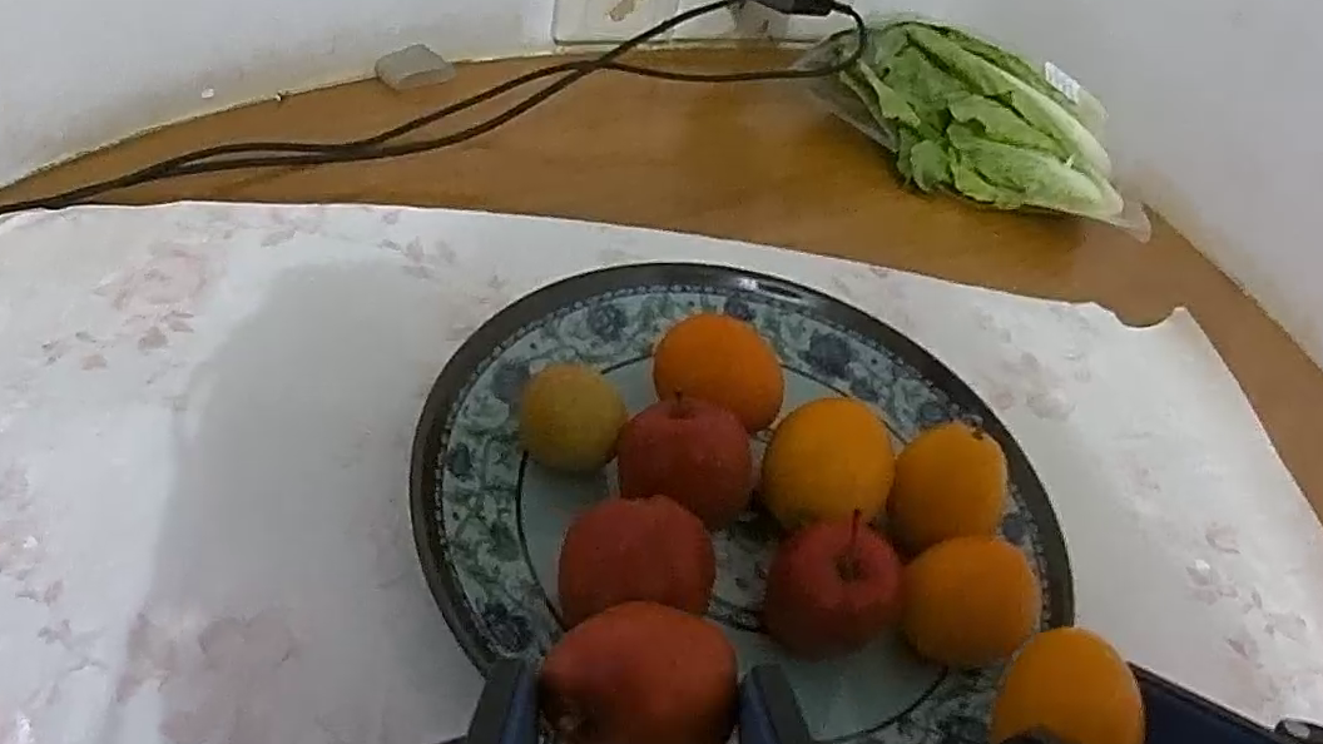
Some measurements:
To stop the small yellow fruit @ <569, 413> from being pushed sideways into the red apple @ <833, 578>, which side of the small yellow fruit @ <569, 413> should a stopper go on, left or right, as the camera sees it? right
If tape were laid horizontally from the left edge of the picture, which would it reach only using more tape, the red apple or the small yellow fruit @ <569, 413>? the red apple
